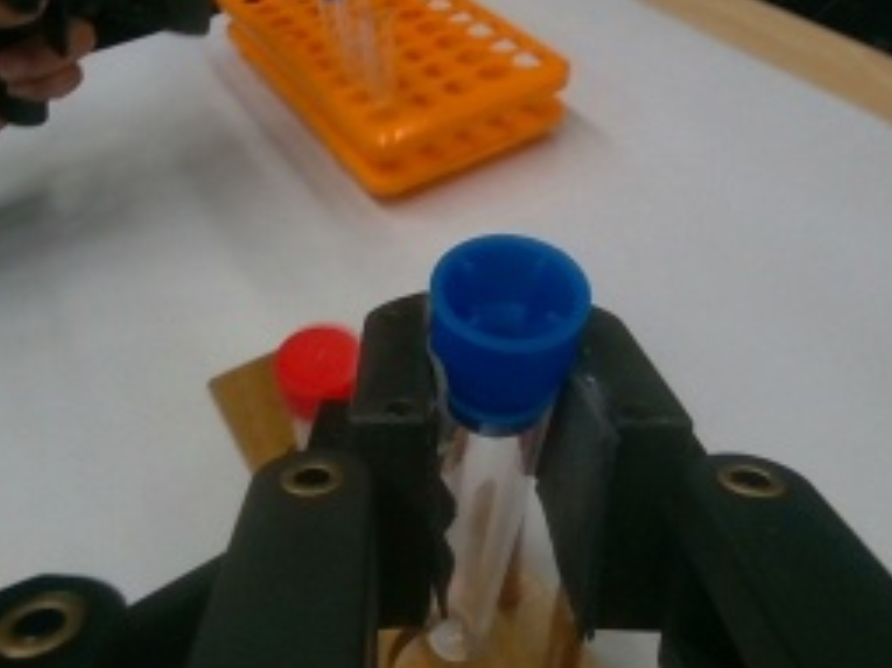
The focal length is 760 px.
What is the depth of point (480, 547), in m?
0.103
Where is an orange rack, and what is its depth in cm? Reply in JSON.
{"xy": [425, 89], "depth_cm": 39.7}
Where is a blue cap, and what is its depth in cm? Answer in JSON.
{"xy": [508, 295], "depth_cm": 9.0}
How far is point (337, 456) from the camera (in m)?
0.075
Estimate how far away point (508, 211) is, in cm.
39.5
